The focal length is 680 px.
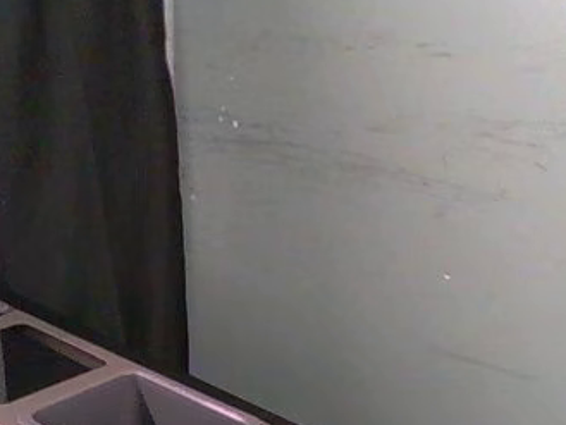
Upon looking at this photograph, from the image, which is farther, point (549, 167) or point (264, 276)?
point (264, 276)

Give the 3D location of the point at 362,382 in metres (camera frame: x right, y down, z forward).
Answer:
(0.099, 0.213, 0.836)

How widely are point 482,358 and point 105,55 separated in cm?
61.6

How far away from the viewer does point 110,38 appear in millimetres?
917

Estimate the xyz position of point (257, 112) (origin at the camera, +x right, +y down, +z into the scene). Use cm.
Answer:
(-3.3, -12.6, 87.4)

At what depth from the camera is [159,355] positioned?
39.86 inches

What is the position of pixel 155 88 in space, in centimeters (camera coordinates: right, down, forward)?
(-17.3, -16.8, 93.5)

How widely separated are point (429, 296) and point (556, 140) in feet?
0.720

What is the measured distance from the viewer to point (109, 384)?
0.790 feet

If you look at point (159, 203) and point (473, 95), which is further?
point (159, 203)

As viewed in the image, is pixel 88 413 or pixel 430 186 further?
pixel 430 186

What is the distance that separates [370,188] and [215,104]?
0.263m

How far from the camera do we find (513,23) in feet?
2.125

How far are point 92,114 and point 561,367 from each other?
670 millimetres

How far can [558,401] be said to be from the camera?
67.6 centimetres

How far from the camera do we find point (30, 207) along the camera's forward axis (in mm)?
932

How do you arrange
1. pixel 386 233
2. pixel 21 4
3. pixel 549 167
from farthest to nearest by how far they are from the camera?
1. pixel 21 4
2. pixel 386 233
3. pixel 549 167

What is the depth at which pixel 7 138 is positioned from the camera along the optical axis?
35.47 inches

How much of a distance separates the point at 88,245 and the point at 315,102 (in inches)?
15.81

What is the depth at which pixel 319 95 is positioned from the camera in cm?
80.7

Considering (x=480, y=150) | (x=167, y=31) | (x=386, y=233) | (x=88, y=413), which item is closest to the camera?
(x=88, y=413)

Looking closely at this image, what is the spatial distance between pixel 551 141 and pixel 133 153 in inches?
21.88

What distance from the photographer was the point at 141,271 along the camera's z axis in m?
0.981
